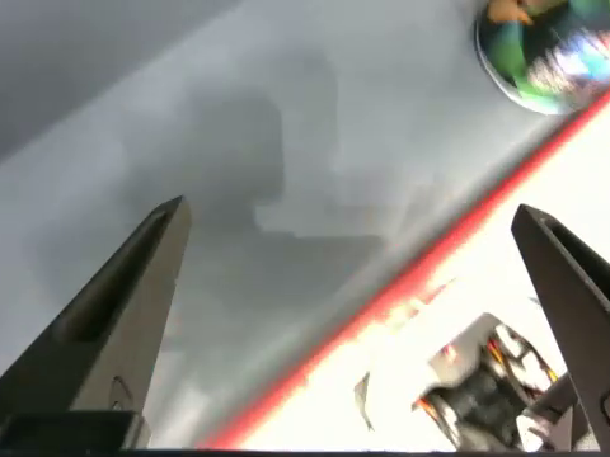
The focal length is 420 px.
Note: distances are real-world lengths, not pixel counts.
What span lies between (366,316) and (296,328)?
0.101ft

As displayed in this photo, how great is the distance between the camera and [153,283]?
10.8cm

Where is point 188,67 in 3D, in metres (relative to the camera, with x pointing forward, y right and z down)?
(0.198, -0.054, -0.075)

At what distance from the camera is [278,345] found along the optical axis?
175 mm

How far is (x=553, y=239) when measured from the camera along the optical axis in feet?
0.34

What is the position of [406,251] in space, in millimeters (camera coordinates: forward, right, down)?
(184, 45, 11)

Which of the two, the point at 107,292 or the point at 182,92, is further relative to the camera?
the point at 182,92

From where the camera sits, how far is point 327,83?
0.20m

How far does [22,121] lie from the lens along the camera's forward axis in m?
0.19

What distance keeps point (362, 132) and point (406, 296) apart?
0.256 ft

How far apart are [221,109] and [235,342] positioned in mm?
104

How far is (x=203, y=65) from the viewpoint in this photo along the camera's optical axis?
198 millimetres

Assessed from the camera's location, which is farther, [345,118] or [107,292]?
[345,118]

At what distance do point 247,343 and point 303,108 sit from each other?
0.11 m

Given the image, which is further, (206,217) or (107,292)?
(206,217)

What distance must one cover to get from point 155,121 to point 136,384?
0.432 feet

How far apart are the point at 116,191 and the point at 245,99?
7.1 centimetres

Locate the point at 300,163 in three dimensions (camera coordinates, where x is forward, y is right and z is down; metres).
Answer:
(0.191, -0.002, -0.030)

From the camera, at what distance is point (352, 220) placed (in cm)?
18.7

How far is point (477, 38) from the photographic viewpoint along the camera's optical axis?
0.20 m

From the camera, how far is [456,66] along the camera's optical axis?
20.1cm
